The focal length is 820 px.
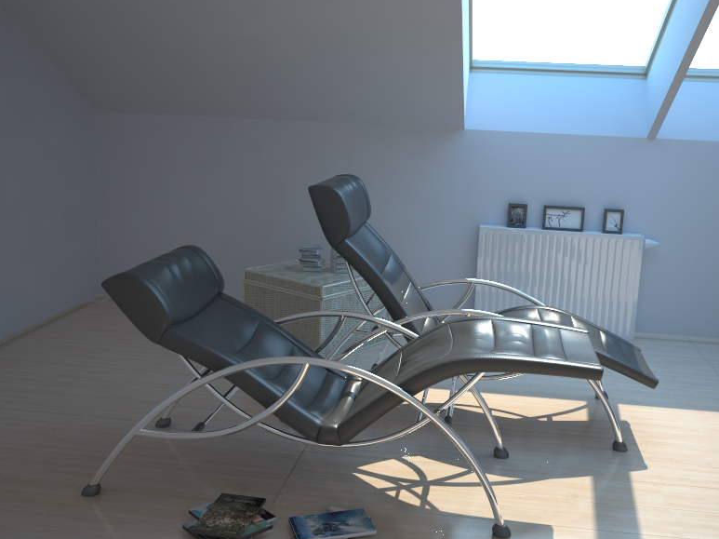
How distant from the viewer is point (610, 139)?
19.5ft

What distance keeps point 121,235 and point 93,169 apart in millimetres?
560

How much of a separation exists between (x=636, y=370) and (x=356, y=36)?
2.60m

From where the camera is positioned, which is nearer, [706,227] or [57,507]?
[57,507]

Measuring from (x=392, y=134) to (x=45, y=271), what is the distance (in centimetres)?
270

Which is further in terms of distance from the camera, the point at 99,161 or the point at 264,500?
the point at 99,161

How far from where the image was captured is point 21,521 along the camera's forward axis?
330 centimetres

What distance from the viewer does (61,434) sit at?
414 centimetres

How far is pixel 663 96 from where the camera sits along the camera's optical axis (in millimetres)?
5386

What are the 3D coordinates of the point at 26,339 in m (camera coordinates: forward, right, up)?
(5.68, -2.24, -0.47)

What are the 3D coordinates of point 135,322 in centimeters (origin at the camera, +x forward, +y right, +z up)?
(338, -90, -21)

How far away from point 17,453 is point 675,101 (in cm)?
489

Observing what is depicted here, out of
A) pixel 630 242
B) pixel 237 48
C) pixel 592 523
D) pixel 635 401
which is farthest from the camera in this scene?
pixel 630 242

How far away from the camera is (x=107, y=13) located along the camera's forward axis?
17.0 ft

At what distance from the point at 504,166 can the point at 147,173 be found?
9.17 ft

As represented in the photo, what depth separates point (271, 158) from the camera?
6.40 m

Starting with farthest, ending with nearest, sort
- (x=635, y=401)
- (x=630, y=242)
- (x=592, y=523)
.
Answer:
(x=630, y=242) → (x=635, y=401) → (x=592, y=523)

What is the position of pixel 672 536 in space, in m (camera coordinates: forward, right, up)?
(3.28, 1.26, -1.08)

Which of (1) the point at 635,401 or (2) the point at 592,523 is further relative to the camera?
(1) the point at 635,401

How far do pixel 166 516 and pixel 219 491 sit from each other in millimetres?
285

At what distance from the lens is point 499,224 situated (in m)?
6.21

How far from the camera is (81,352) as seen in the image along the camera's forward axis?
17.8 feet

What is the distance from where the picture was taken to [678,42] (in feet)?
16.5
